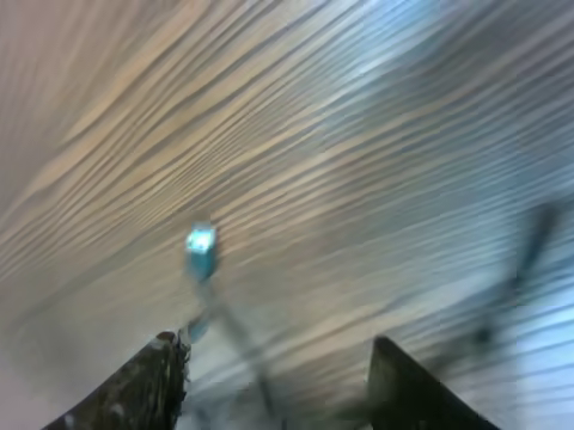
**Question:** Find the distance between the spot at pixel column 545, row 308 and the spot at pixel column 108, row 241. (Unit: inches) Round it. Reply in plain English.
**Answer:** A string stretched from the spot at pixel column 545, row 308 to the spot at pixel column 108, row 241 would measure 10 inches.

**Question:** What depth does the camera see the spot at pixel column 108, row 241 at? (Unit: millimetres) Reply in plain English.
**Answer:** The distance between the lens and the spot at pixel column 108, row 241 is 257 millimetres.

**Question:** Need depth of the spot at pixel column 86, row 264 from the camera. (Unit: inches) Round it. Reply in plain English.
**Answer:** The estimated depth of the spot at pixel column 86, row 264 from the camera is 11 inches.

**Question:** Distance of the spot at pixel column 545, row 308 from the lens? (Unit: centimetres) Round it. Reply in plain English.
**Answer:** Along the camera's viewing axis, the spot at pixel column 545, row 308 is 15 centimetres out.

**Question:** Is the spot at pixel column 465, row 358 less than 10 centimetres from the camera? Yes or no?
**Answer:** no

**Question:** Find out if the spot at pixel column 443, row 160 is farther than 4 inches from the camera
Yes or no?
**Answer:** yes

